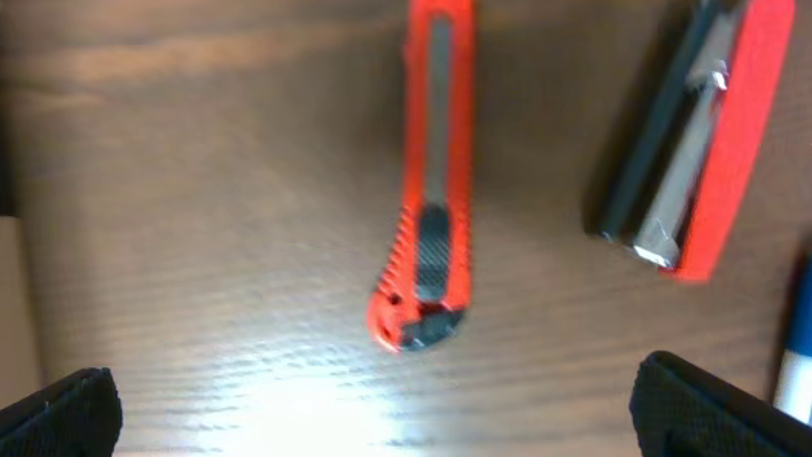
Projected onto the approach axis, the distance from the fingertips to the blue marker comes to 6.2 centimeters.
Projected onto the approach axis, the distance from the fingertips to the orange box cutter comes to 9.0 centimeters.
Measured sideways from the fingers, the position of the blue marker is 15.7 centimeters to the right.
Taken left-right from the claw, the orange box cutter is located 2.4 centimeters to the right.
